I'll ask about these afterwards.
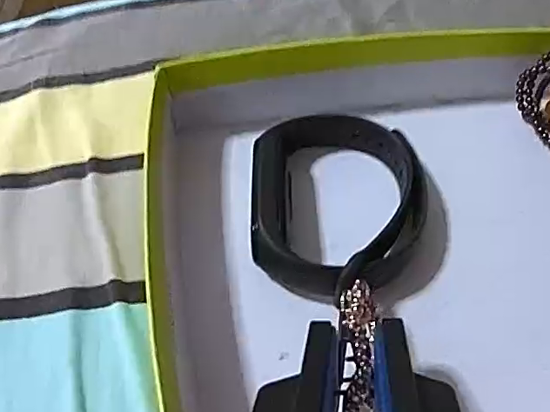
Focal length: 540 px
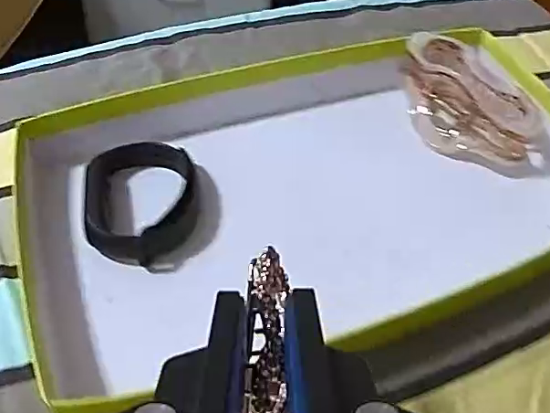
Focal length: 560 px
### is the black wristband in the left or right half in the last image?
left

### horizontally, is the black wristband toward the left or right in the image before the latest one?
right

